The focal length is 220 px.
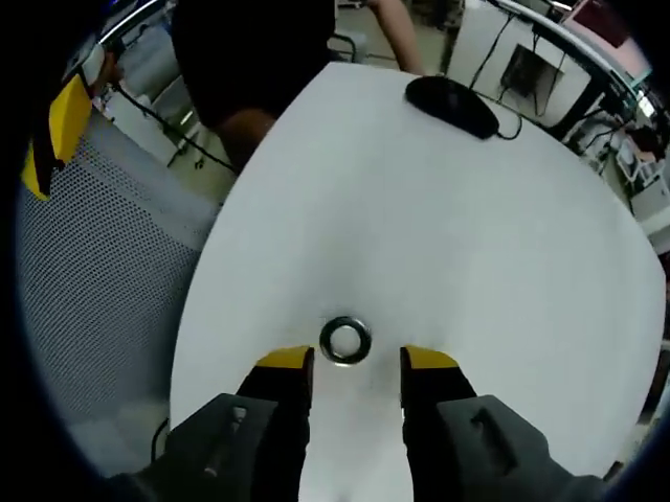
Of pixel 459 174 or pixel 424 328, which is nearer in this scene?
pixel 424 328

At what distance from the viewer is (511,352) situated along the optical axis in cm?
13.2

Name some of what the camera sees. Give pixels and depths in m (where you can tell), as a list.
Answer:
- metal washer [344, 340]: 0.147 m
- black mouse [453, 107]: 0.183 m
- white table [440, 230]: 0.164 m
- grey mesh chair [94, 282]

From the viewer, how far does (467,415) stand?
0.151 ft

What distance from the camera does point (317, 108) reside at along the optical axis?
0.210 meters

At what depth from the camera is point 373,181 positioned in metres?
0.179

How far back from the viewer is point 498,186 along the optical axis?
0.563ft

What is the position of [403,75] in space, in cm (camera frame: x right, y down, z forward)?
(7.9, -24.2, 22.4)

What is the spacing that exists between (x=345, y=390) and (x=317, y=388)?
2.1cm

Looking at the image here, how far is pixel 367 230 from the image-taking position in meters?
0.167

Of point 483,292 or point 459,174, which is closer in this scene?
point 483,292

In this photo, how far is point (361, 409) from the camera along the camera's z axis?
13.2 centimetres

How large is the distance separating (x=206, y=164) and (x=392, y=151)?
5.093 ft

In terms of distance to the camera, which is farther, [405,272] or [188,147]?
[188,147]

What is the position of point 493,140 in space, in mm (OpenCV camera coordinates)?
(168, -127, 187)

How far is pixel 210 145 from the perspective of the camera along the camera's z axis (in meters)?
1.220

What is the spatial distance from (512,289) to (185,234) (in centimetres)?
29.7

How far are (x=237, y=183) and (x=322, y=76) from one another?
7.61 inches
